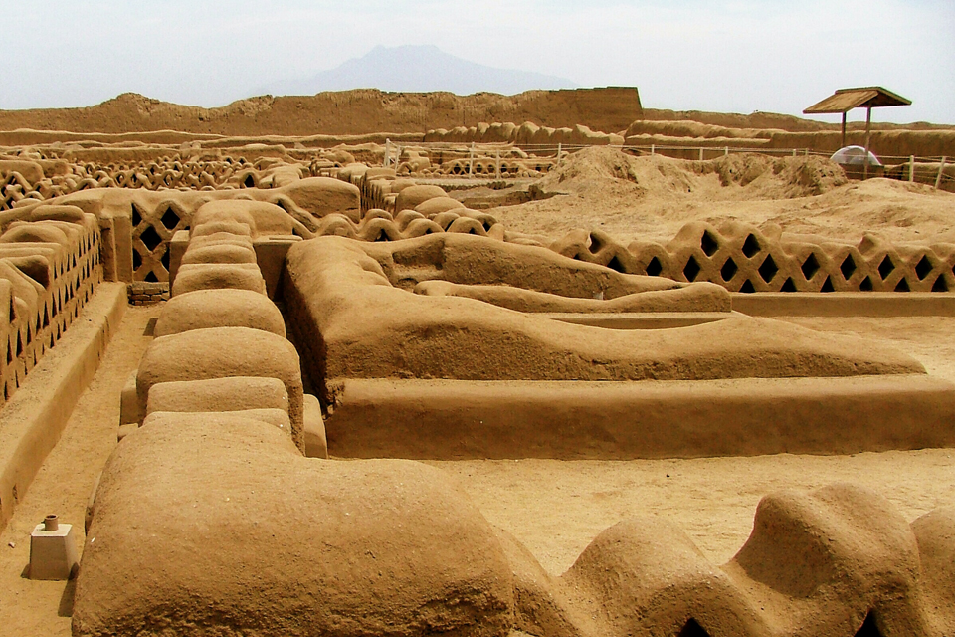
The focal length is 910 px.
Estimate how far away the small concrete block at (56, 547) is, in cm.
278.1
